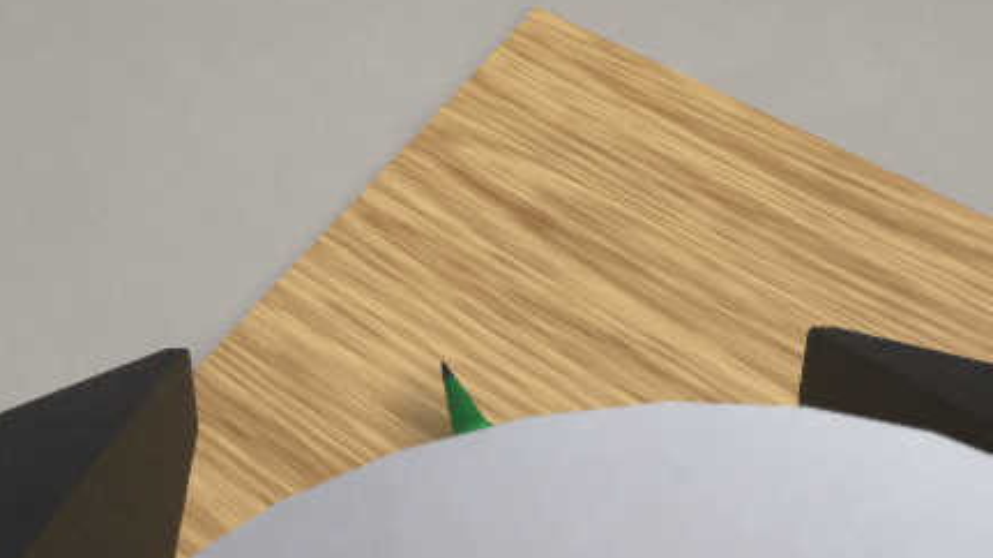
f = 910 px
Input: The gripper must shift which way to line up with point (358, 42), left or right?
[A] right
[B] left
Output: B
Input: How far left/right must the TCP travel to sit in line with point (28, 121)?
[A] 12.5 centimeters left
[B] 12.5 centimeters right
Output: A
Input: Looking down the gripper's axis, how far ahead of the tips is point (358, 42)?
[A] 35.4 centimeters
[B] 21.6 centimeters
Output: B
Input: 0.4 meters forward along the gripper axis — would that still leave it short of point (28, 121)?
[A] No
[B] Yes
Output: A
